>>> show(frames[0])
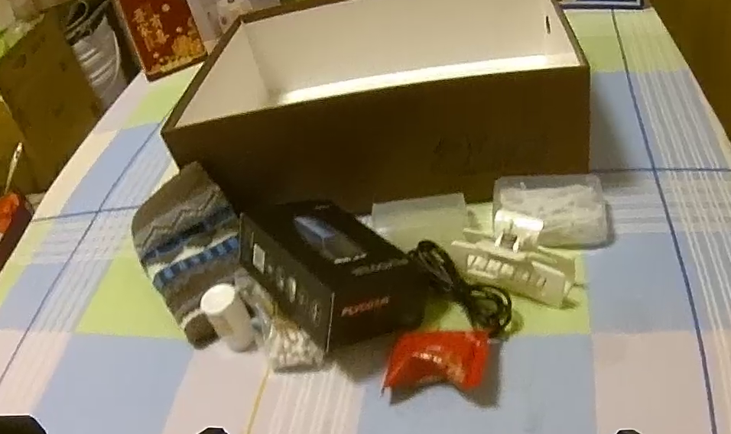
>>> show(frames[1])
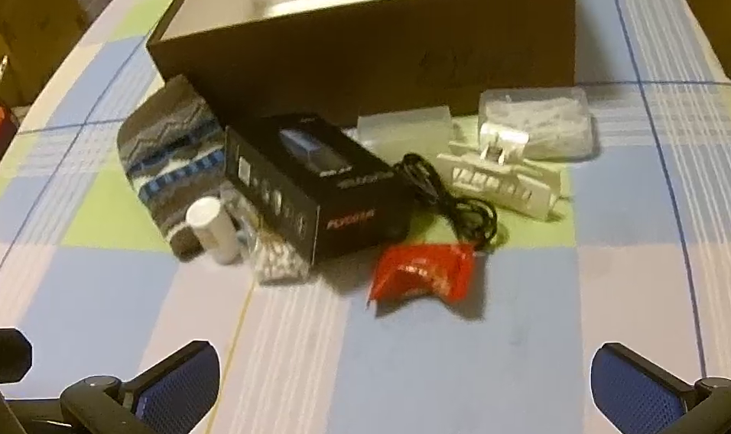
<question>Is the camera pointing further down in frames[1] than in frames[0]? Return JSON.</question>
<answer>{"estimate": "yes"}</answer>
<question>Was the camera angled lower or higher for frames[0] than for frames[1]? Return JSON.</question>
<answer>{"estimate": "higher"}</answer>
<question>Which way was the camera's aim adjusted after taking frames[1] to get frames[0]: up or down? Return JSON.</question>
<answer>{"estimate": "up"}</answer>
